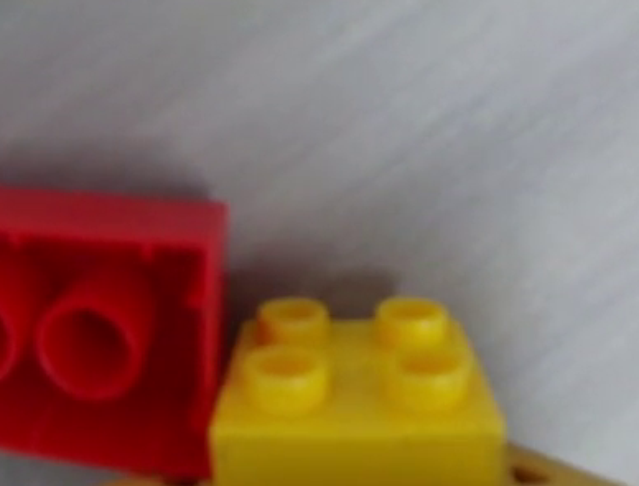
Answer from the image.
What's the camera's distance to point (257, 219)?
3.8 inches
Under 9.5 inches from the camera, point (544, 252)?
yes
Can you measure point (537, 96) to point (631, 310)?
1.6 inches
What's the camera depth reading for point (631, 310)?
4.1 inches
